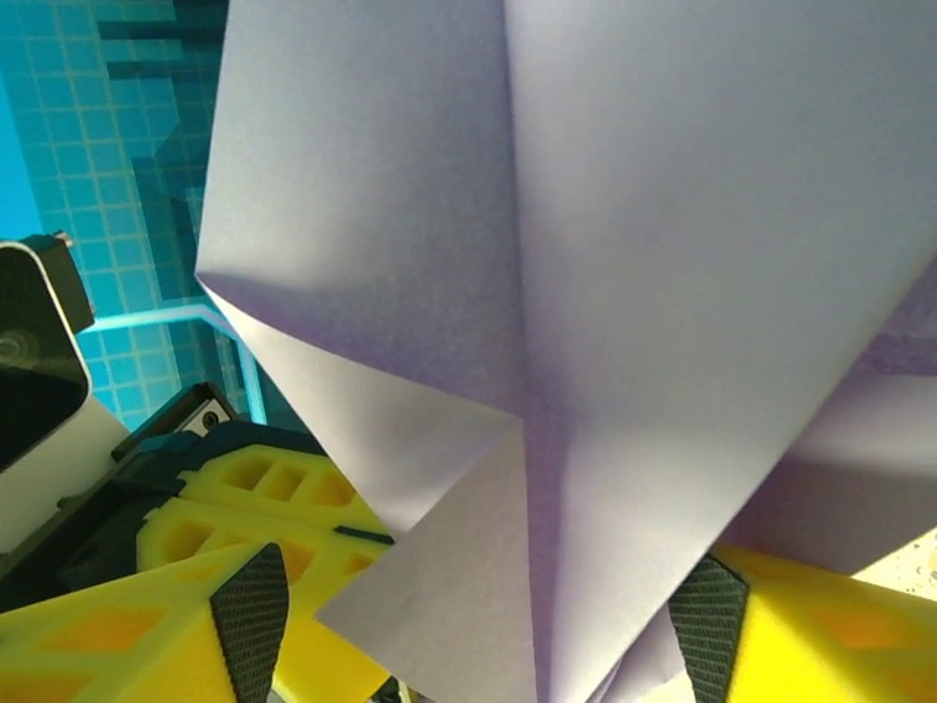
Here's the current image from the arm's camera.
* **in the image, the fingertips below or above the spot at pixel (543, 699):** above
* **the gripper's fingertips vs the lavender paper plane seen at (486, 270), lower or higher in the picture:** lower
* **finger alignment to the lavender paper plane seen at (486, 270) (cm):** right: 0.1, up: 4.8
